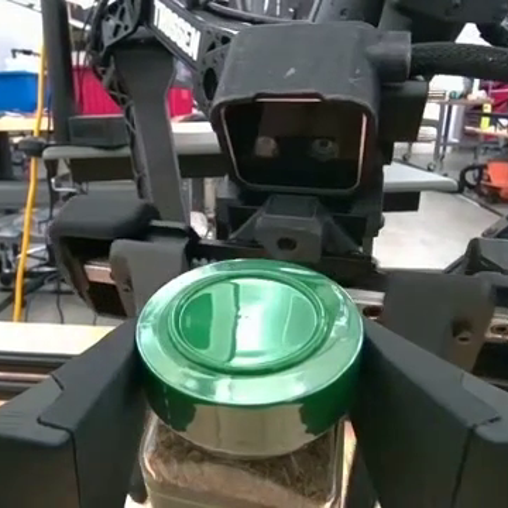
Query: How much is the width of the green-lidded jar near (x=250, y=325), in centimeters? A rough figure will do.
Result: 4cm
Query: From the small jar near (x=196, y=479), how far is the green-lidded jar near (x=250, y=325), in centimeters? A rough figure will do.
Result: 3cm
